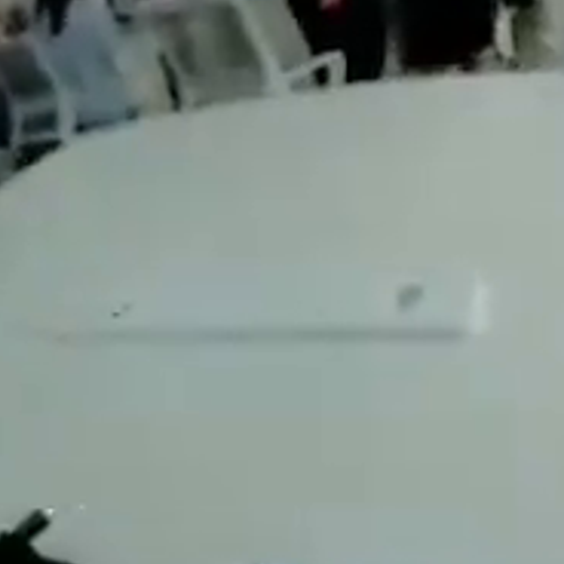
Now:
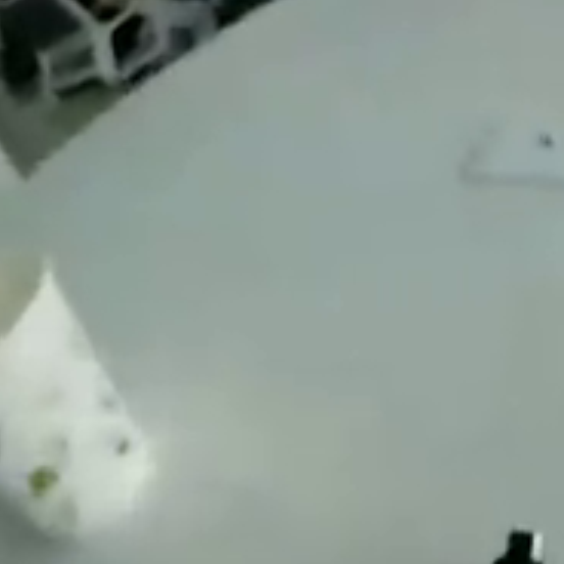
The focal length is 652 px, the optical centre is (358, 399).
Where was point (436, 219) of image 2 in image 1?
[15, 369]
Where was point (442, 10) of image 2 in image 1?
[110, 191]
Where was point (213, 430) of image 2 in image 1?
out of view
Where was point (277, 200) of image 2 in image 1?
out of view
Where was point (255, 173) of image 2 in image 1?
out of view
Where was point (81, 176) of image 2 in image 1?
out of view
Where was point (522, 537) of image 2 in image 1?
out of view
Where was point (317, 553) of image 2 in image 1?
out of view
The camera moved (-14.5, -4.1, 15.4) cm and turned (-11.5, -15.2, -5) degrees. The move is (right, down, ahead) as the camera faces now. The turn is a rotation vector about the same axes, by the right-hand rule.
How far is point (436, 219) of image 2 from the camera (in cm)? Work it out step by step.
In image 1: (15, 369)
Lens distortion: too large to triangulate
Depth ≈ 26.5 cm
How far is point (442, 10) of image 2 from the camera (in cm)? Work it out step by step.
In image 1: (110, 191)
Lens distortion: too large to triangulate
Depth ≈ 48.5 cm
